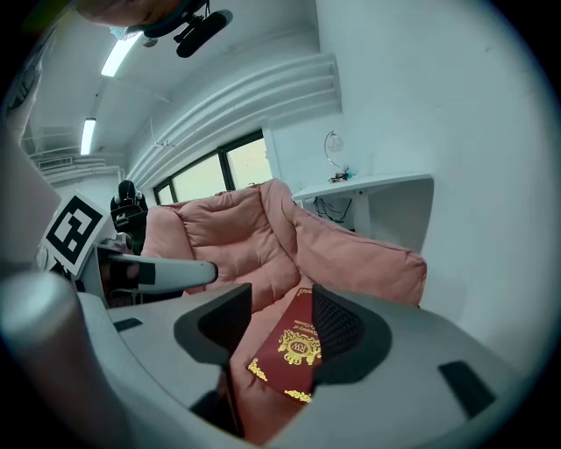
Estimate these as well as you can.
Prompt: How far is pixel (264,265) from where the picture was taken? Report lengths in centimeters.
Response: about 50 cm

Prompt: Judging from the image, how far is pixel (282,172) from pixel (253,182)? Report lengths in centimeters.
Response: about 63 cm

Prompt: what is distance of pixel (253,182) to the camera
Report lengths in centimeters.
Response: about 205 cm

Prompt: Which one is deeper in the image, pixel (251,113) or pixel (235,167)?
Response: pixel (235,167)

